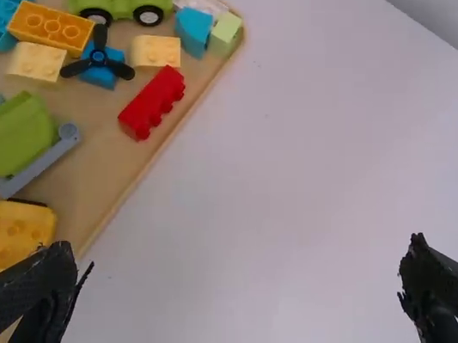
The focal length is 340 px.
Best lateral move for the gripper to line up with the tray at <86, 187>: left.
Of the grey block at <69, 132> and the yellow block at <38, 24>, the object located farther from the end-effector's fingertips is the yellow block.
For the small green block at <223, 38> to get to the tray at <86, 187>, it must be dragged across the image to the left.
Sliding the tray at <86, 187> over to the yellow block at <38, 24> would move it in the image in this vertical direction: up.
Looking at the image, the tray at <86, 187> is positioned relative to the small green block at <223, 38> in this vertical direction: down.
